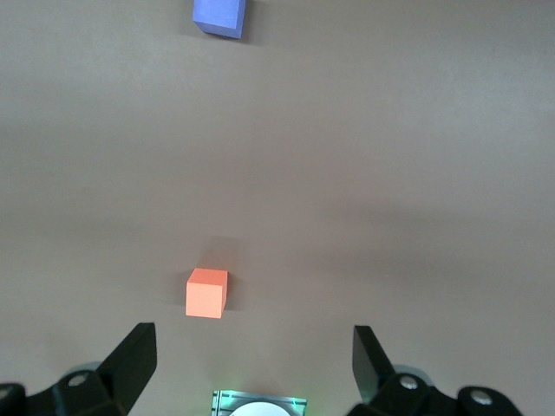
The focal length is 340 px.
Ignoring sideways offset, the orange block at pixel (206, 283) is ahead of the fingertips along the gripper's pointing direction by three hundred eighty-three millimetres.
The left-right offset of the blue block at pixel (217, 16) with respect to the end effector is seventy-one millimetres left.
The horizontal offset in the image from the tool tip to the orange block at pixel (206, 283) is one hundred six millimetres left.
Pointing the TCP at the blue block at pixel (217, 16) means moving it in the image up.
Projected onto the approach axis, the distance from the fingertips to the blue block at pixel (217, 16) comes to three hundred twenty-two millimetres.
